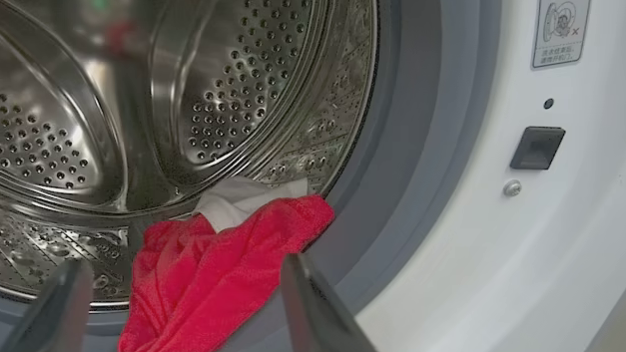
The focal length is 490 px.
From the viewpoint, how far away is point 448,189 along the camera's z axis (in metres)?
0.264

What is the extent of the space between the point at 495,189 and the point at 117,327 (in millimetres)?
230

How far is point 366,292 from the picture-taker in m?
0.278

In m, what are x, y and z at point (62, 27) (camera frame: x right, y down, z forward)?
(-0.255, -0.156, 0.477)

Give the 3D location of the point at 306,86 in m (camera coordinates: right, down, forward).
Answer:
(-0.010, -0.101, 0.584)

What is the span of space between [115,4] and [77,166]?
191 mm

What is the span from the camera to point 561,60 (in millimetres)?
251

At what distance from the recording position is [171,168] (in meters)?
0.594

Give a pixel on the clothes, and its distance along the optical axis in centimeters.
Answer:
[211,291], 27.7 centimeters

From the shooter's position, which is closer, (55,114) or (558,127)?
(558,127)

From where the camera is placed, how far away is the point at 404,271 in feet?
0.929

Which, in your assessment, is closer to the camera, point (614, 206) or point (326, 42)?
point (614, 206)

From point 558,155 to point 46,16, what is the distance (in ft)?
1.504

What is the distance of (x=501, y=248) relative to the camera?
0.975ft

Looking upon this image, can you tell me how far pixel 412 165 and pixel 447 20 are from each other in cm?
6.7

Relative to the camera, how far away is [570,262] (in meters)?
0.295

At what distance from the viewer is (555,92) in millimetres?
259
